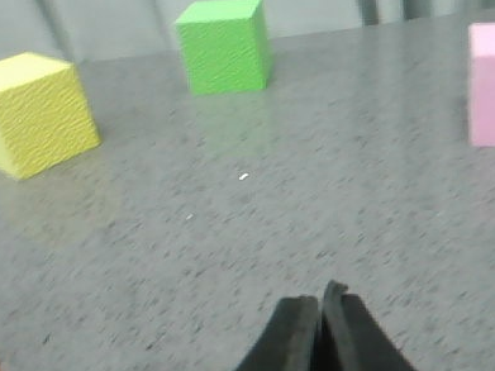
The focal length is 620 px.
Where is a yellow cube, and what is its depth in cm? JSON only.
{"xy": [20, 105], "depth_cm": 39.1}
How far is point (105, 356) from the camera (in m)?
0.258
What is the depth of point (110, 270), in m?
0.309
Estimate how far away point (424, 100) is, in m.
0.448
